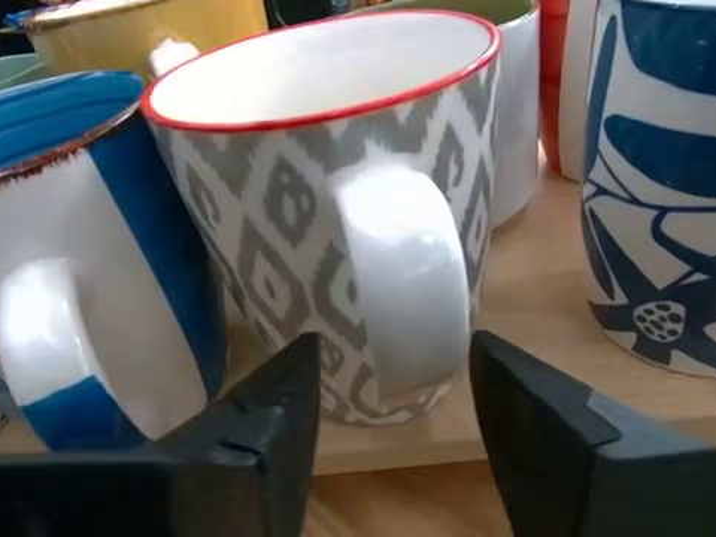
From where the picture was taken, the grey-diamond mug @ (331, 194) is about 0.09 meters away.
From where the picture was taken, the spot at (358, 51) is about 0.15 meters away.
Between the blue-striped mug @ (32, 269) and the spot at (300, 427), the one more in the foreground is the spot at (300, 427).
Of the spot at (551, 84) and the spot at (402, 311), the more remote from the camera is the spot at (551, 84).
